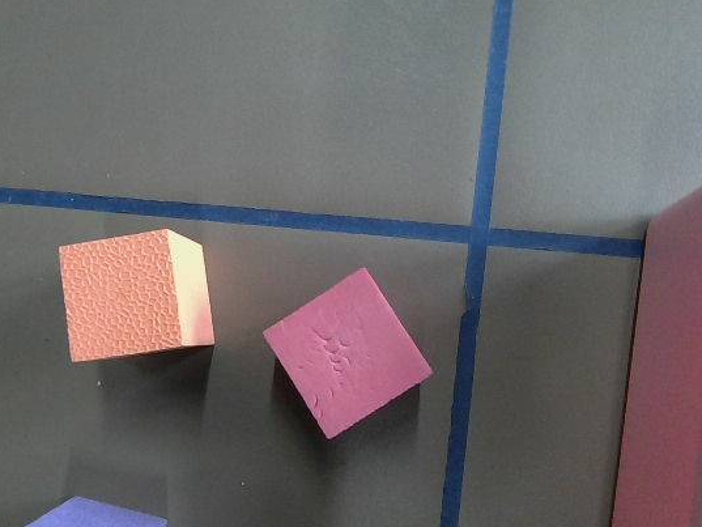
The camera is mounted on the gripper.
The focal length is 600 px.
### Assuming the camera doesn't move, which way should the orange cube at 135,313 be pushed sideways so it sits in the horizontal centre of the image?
right

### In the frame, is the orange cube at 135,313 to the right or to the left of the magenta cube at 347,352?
left

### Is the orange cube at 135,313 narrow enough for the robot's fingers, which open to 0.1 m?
yep

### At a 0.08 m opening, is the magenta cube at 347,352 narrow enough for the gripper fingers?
yep

